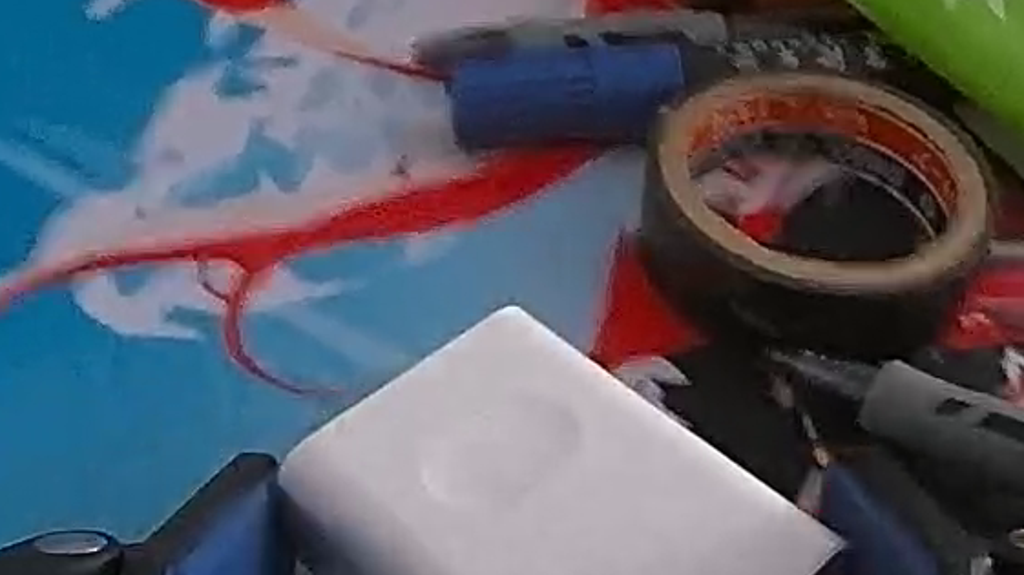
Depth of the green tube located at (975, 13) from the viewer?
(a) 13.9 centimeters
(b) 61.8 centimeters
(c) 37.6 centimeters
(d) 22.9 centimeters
(d) 22.9 centimeters
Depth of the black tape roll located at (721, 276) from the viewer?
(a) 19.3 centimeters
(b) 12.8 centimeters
(a) 19.3 centimeters
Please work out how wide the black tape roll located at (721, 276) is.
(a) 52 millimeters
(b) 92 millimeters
(a) 52 millimeters
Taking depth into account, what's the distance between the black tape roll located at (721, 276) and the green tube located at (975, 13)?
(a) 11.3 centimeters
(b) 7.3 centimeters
(b) 7.3 centimeters
